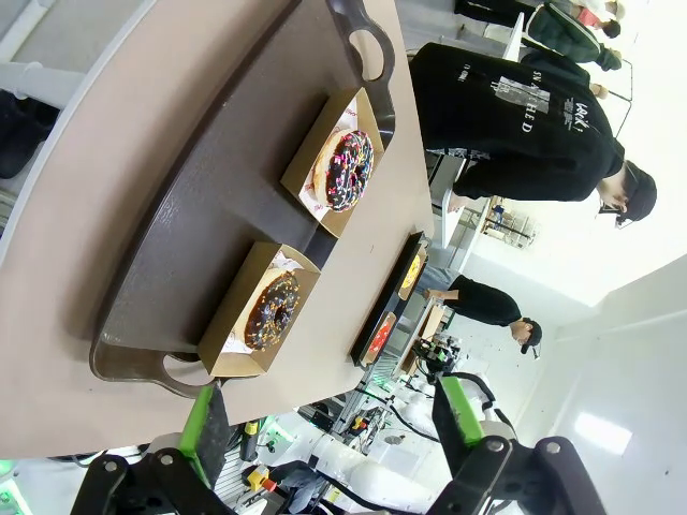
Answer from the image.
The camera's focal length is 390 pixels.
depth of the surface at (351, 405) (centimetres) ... 253.0
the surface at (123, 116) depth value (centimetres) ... 19.9
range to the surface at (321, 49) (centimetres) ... 33.5
